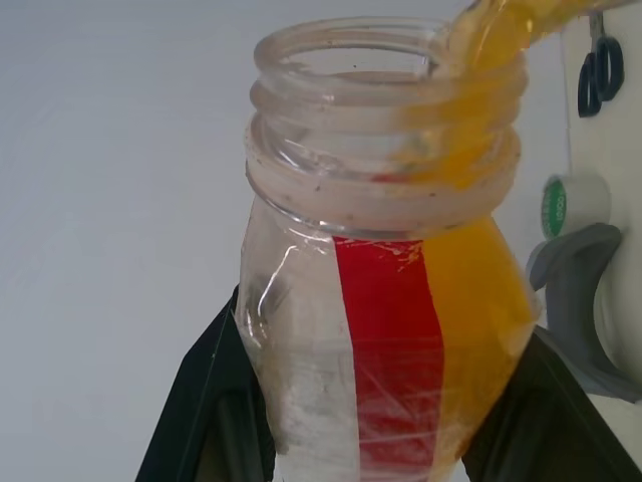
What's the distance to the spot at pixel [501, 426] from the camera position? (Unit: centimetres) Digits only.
6.7
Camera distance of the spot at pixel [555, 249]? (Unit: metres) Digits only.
0.395
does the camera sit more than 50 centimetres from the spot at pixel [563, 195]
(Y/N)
N.
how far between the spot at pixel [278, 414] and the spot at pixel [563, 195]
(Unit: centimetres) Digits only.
44.8
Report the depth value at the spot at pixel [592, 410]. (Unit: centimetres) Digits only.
6.2
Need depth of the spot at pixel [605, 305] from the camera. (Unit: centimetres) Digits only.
40.5
